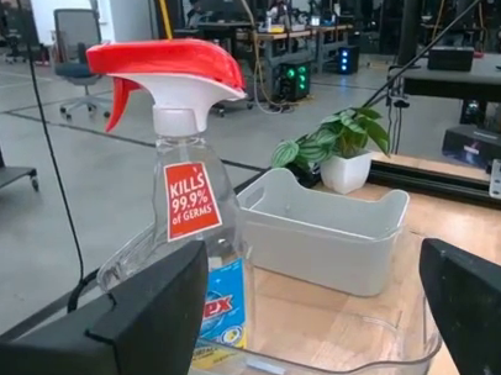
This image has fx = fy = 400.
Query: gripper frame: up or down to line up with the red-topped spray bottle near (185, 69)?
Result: up
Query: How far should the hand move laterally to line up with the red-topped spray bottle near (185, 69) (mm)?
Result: left by 63 mm
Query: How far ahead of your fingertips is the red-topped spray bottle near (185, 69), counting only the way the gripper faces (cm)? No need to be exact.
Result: 15 cm
